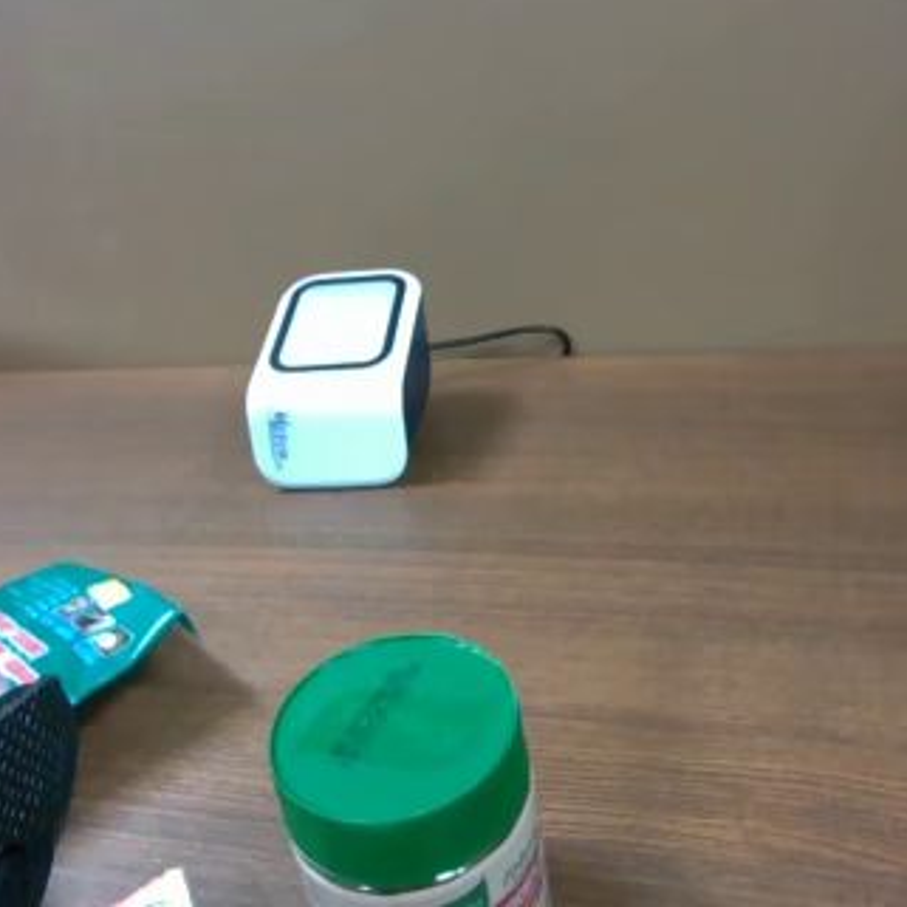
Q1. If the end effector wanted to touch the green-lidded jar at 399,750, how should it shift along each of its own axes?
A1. To bring the fingertips to the green-lidded jar at 399,750, the gripper must move 0.029m to the left, 0.103m down and 0.097m forward.

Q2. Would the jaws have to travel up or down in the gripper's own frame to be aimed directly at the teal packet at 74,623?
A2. For pointing at the teal packet at 74,623, the required vertical shift in the gripper's own frame is down.

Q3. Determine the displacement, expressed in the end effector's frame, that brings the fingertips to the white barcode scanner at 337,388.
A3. The fingertips will meet the white barcode scanner at 337,388 after a gripper-frame move of 0.098m to the left, 0.132m down and 0.381m forward.

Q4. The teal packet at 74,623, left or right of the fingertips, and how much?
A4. For the fingers to line up with the teal packet at 74,623, the hand should shift 0.180m to the left.

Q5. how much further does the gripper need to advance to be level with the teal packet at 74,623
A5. Only counting the approach direction, the teal packet at 74,623 is forward of the fingertip plane by 0.226m.

